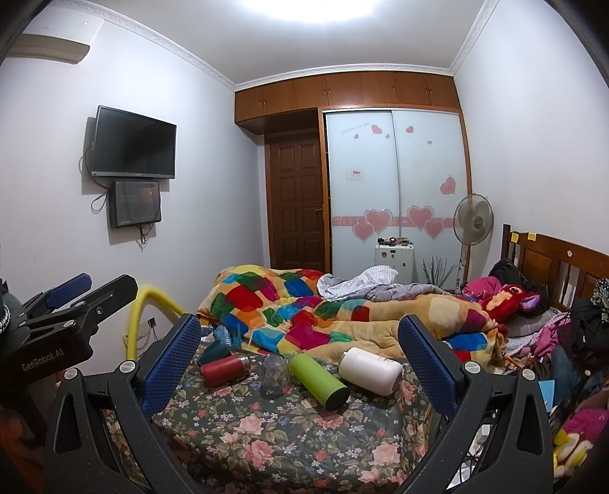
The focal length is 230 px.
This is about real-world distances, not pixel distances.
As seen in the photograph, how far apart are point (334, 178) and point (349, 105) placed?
822 millimetres

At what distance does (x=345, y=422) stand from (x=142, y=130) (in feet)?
5.951

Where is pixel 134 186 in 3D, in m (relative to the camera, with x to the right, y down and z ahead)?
(-1.030, -0.416, 1.191)

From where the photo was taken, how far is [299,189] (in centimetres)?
303.8

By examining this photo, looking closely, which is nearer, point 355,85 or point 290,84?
point 355,85

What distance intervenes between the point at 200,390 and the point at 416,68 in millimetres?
3056

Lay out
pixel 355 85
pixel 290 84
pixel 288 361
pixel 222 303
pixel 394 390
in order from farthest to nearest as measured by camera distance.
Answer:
pixel 290 84
pixel 355 85
pixel 222 303
pixel 288 361
pixel 394 390

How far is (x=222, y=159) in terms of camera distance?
2.295 meters

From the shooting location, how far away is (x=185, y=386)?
0.491 m

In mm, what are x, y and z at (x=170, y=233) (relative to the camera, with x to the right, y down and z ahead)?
(-980, -143, 1639)

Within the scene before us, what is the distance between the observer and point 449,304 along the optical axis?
2.418 feet

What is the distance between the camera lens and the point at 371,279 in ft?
3.869

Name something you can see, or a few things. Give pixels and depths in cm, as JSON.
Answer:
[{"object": "green flask", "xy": [318, 381], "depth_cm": 44.7}]

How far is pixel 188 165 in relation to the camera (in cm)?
179.0

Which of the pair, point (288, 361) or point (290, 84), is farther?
point (290, 84)

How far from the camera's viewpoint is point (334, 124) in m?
2.189

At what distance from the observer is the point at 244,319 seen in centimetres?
94.2

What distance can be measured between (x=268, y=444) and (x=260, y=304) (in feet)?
2.491
